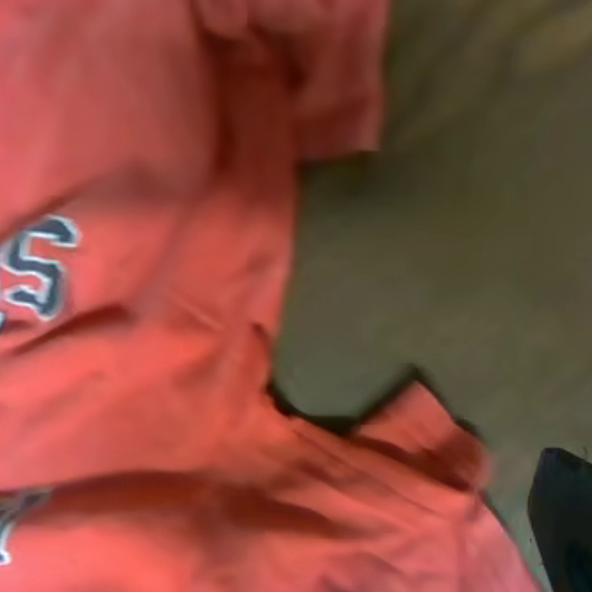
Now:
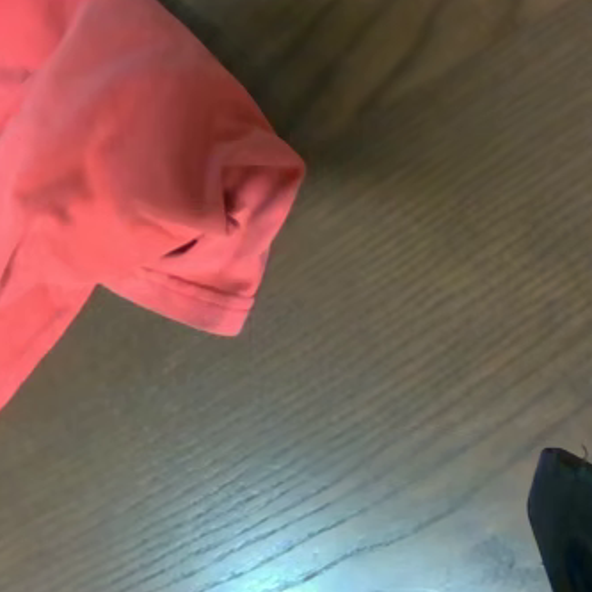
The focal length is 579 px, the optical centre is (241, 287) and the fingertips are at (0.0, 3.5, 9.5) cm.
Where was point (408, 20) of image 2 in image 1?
[404, 82]
